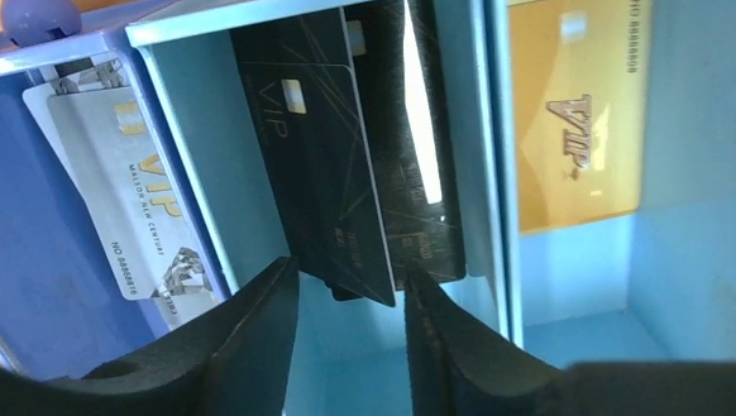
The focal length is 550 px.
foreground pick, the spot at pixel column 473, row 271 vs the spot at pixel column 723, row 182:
spot at pixel column 723, row 182
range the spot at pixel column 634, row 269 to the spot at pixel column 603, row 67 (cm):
9.2
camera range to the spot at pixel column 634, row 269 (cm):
23.0
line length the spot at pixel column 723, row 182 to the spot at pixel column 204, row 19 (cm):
15.2
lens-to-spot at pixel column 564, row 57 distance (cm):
18.6
